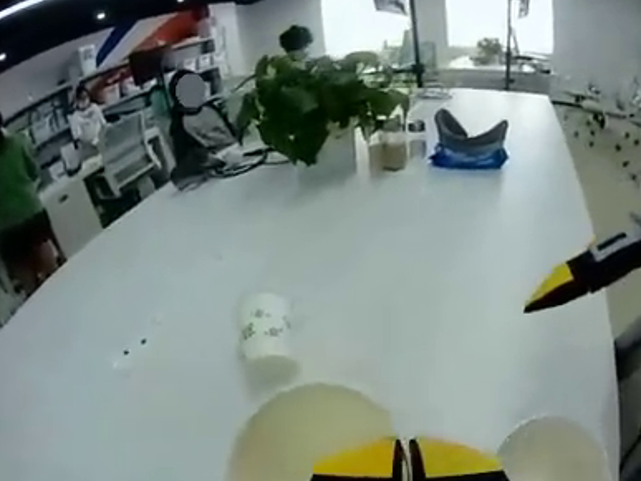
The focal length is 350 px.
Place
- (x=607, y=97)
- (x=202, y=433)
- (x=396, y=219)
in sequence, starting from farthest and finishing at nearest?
(x=607, y=97) → (x=396, y=219) → (x=202, y=433)

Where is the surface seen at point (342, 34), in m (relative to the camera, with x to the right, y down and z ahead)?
(0.172, -3.426, 5.118)

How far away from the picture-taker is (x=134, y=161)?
2.63 metres

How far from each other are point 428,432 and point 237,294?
0.34 metres

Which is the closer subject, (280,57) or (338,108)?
(338,108)

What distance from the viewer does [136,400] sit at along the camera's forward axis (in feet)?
1.21

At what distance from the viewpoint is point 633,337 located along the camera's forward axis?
25.2 cm

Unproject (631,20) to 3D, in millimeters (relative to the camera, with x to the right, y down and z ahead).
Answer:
(3943, -3304, 2646)

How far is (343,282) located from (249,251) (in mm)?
209

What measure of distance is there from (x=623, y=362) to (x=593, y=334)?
0.05 m

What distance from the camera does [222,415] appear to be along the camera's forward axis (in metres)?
0.33

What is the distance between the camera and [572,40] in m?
3.44

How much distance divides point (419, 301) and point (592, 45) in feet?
17.70

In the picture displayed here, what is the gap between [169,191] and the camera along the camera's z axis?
3.433 ft

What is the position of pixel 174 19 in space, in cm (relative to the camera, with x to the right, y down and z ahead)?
(-284.4, -392.4, 498.7)

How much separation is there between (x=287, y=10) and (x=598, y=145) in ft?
18.07

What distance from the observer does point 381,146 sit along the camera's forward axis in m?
0.79

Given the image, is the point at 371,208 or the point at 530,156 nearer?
the point at 371,208

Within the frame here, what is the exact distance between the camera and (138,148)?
263.6cm

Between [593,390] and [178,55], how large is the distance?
6.37 metres

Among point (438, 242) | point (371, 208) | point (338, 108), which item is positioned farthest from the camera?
point (338, 108)

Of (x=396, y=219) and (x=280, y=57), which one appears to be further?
(x=280, y=57)

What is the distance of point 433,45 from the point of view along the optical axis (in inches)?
172.51
